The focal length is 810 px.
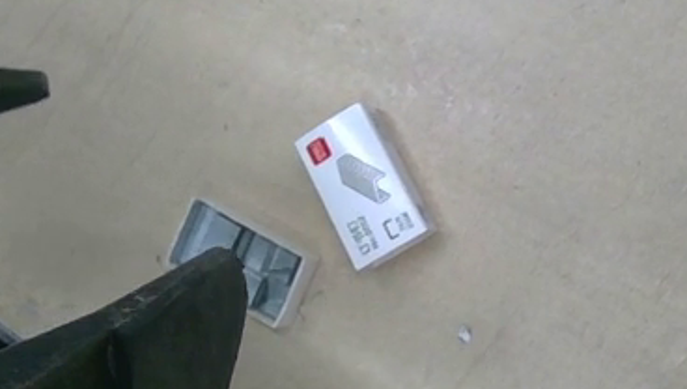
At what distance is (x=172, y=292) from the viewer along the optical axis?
0.408 feet

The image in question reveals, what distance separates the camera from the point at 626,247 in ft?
0.893

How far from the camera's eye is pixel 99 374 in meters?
0.101

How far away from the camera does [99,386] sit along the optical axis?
0.101 meters

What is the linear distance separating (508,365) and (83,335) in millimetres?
209

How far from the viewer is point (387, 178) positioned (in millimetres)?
294

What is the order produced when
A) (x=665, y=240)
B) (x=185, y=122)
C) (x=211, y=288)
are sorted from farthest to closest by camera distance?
(x=185, y=122) → (x=665, y=240) → (x=211, y=288)

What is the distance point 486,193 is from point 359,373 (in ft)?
0.276

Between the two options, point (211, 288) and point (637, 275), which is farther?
point (637, 275)

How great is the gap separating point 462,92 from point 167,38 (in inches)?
5.19

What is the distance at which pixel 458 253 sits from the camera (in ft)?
0.979

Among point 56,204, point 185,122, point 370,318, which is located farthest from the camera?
point 56,204

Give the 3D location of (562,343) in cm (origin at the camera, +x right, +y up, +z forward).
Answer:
(7.8, -5.3, 28.1)

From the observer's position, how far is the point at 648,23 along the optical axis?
27.1 cm

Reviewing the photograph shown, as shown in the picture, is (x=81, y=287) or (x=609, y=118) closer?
(x=609, y=118)

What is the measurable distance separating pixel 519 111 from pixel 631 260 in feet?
0.220

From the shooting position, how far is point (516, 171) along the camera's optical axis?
290 millimetres

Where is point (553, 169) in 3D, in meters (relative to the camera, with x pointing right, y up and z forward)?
(0.076, 0.009, 0.284)

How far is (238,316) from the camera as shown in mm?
152

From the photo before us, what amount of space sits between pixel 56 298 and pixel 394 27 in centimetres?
18.8

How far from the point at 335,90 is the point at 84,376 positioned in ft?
0.766

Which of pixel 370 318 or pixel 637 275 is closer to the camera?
pixel 637 275

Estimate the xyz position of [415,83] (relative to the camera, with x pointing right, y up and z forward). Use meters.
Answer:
(0.028, 0.042, 0.308)
